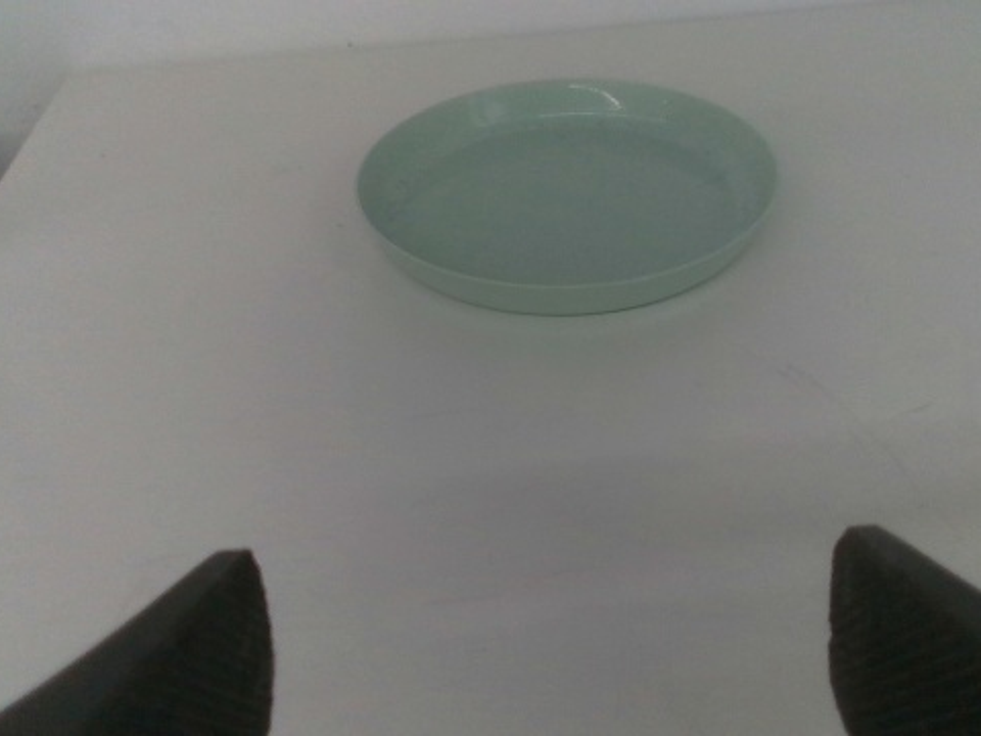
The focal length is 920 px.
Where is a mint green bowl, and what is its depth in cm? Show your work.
Position in the image: (569, 193)
Opposite edges: (362, 210), (776, 184)
Size in the image = sqrt((776 - 362)**2 + (210 - 184)**2) = 415 px
Real size ~ 18.4 cm
Distance from the camera = focal length * real size / size in the image = 920 * 18.4 / 415 = 40.8 cm
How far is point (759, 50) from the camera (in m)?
0.555
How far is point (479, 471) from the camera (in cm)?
30.2
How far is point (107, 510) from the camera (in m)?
0.297
